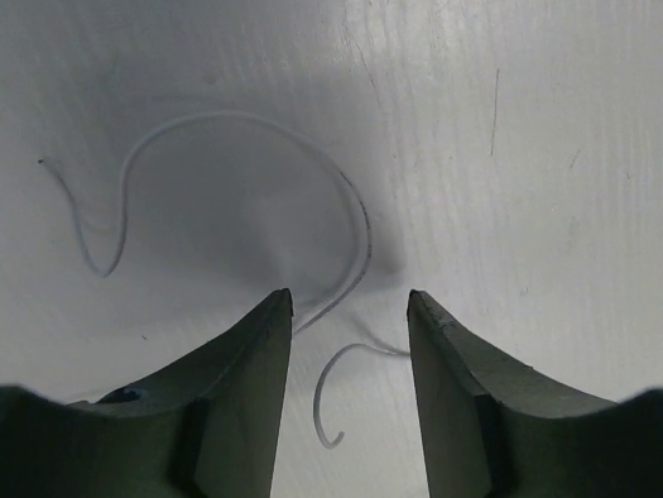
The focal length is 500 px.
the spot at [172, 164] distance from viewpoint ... 13.1 cm
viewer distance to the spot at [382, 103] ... 12.9 cm
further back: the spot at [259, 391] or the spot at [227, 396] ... The spot at [259, 391]
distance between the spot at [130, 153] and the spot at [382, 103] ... 6.6 cm
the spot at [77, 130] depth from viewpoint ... 12.4 cm
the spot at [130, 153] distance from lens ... 12.8 cm
